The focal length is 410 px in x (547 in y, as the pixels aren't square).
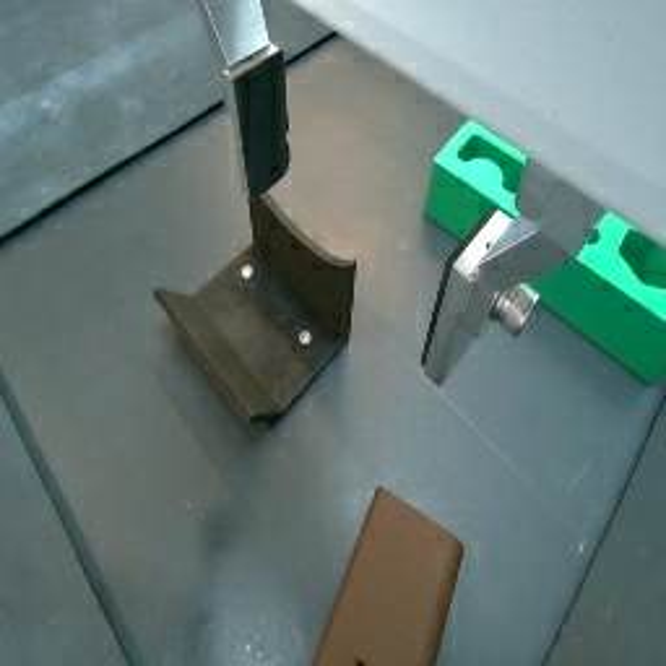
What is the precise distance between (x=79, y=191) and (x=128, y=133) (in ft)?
0.228

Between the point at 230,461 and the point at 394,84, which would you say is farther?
the point at 394,84

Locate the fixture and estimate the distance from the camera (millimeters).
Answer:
(261, 326), 343 millimeters

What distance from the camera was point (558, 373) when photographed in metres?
0.337

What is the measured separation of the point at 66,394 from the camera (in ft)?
1.050

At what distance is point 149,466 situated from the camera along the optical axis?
296 mm

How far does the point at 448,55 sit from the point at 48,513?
31.1cm

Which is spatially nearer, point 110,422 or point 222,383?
point 222,383

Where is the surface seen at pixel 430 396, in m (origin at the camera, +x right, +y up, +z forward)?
(0.084, -0.038, 0.325)

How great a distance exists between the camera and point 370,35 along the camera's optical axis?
0.078 metres

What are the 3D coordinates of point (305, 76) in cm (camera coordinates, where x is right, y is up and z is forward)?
(-2.5, 25.1, 52.7)

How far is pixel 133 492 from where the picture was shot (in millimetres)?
287

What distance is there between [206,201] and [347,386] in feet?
0.704

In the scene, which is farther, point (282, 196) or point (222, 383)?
point (282, 196)

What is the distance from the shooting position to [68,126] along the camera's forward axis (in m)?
0.410

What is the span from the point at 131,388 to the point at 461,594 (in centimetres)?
26.9

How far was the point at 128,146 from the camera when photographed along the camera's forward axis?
1.436 ft

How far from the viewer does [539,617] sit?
0.257 m
